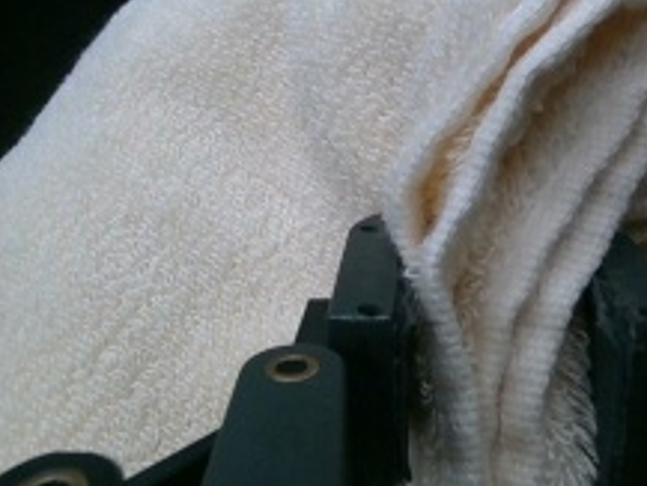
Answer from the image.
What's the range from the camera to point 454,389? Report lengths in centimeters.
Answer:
7.7 cm
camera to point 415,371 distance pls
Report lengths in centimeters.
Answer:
8.3 cm
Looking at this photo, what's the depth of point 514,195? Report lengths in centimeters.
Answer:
8.0 cm
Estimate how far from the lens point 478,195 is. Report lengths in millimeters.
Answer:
79 mm
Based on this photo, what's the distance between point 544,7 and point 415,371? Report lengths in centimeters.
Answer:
4.8 cm
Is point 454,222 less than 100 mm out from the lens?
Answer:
yes
